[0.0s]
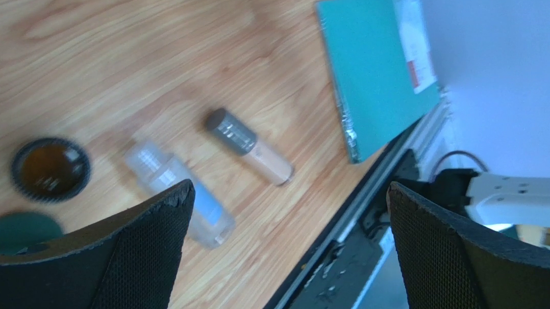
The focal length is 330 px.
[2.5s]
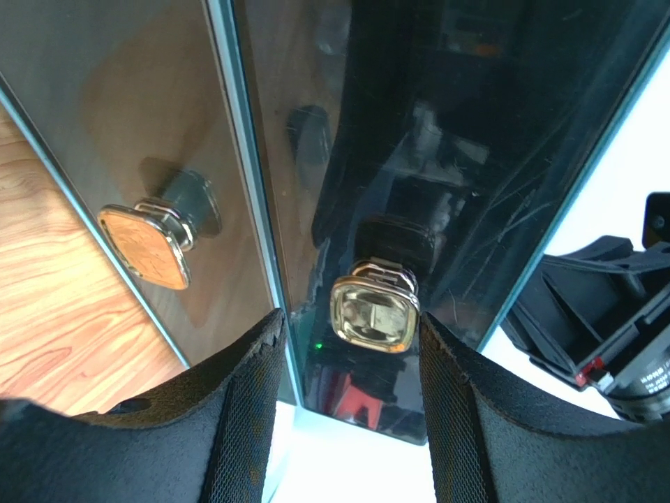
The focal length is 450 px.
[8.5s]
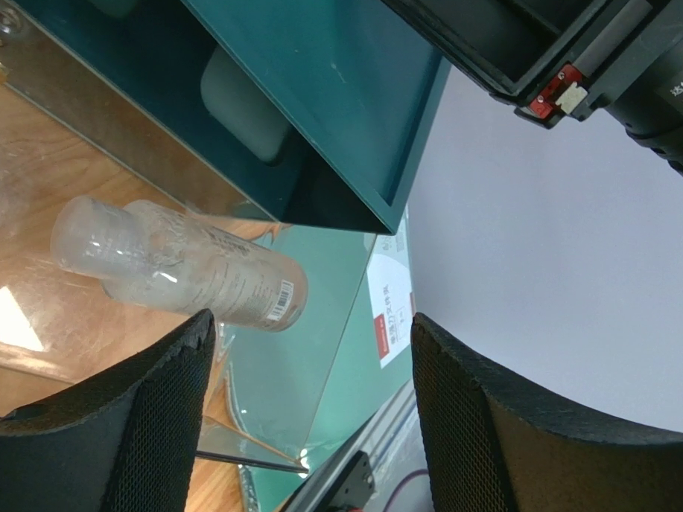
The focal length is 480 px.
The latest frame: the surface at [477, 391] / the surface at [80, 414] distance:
6.7 centimeters
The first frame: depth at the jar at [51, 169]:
22.9 centimeters
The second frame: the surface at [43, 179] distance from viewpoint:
16.2 centimeters
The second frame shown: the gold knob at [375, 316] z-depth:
13.3 centimeters
